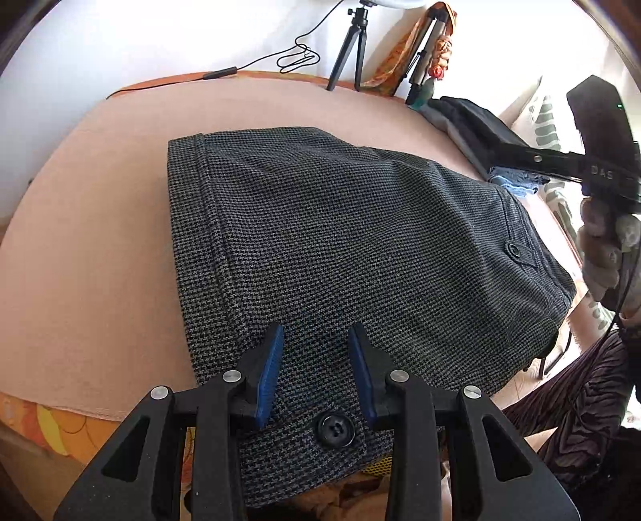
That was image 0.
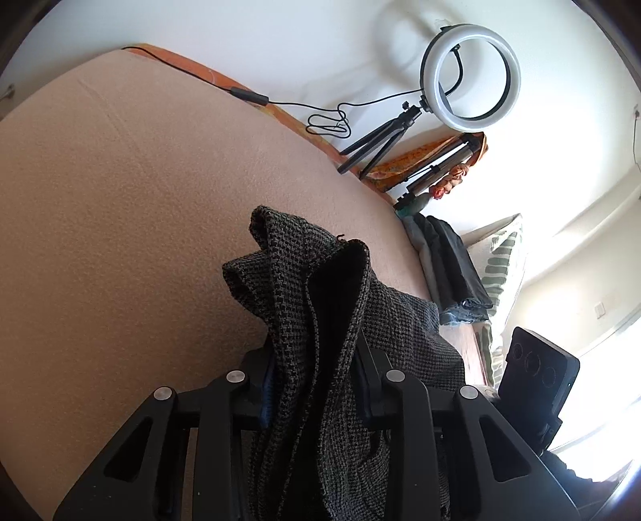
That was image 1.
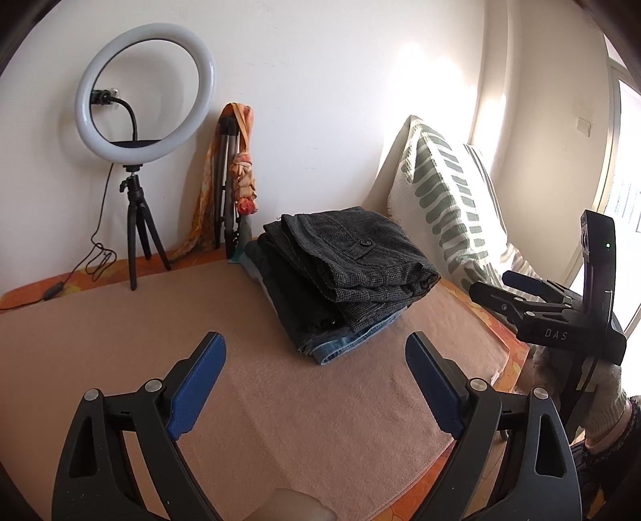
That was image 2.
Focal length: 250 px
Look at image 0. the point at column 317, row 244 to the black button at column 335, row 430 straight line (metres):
0.097
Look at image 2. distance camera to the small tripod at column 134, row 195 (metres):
0.323
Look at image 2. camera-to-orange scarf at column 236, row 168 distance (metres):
0.397
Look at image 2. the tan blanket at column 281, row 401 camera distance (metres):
0.281
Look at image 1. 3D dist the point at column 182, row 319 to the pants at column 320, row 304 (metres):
0.087
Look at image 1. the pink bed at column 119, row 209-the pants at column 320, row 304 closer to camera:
pants
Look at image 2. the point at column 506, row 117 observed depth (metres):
0.799
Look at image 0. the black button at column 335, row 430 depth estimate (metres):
0.088
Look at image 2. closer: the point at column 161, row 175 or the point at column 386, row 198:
point at column 161, row 175
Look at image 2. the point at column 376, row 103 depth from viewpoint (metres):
0.570
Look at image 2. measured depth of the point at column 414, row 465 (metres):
0.219
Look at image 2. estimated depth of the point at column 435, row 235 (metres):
0.671
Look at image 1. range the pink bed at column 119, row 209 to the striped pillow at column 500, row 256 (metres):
1.089
